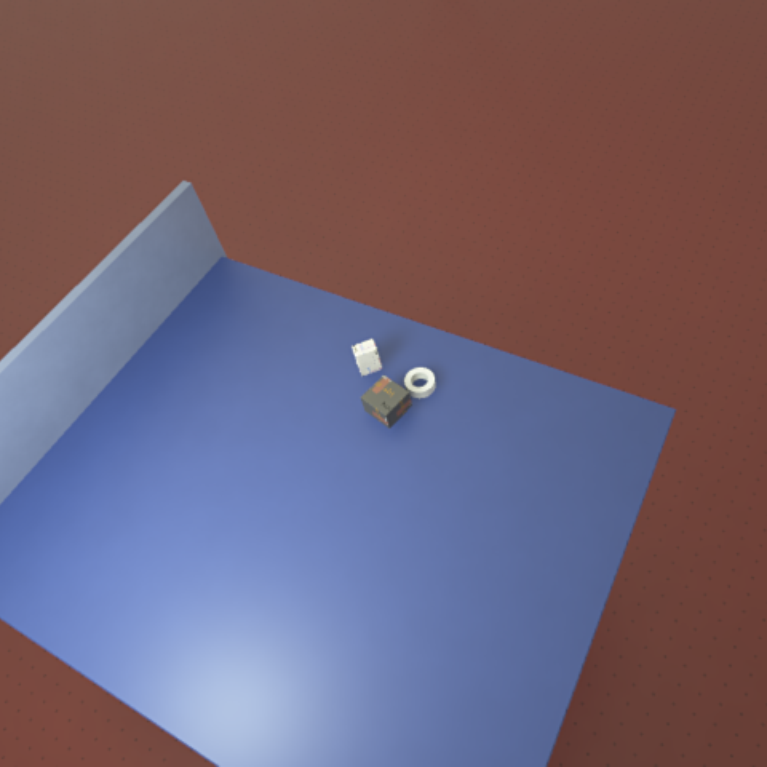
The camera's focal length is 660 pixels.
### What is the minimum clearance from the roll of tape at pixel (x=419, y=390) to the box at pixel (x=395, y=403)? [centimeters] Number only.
1.4

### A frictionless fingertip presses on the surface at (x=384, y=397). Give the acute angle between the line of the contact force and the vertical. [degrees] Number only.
0

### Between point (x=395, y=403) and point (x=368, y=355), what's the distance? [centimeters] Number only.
11.1

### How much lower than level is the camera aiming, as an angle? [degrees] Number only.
54

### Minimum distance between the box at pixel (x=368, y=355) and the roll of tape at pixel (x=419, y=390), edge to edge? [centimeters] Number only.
5.6

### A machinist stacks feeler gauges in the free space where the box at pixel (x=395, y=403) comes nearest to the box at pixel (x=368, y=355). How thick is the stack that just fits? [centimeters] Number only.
4.5

